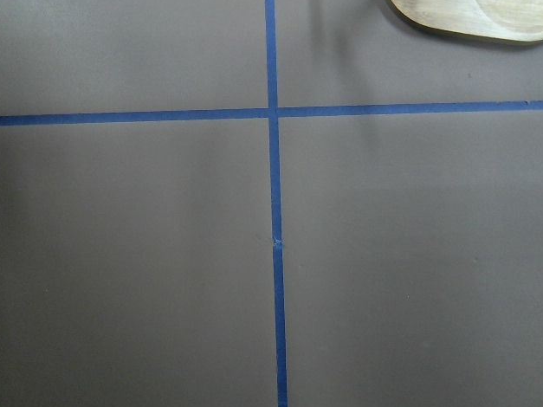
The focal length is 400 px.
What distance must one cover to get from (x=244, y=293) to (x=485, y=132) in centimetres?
29.6

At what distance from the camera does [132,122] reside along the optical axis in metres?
0.41

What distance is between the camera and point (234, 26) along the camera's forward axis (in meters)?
0.41

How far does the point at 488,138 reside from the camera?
1.355 feet

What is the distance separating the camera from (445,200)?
0.41m

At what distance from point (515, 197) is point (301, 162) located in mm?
223

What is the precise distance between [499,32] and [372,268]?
27.1 centimetres

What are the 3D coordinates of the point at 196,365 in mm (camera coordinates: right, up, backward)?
(-76, -164, -406)

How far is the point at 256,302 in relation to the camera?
408 mm

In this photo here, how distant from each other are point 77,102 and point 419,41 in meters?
0.35

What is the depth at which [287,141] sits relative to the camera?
0.41 meters

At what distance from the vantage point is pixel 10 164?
403 millimetres

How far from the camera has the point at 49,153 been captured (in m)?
0.40

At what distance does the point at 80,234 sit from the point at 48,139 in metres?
0.10

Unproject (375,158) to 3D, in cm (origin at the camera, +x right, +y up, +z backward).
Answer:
(10.6, 4.5, -41.1)

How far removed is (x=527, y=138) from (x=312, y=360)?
12.50 inches

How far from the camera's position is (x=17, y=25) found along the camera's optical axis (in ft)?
1.33

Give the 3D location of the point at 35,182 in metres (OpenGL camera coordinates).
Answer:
(-0.237, 0.021, -0.404)
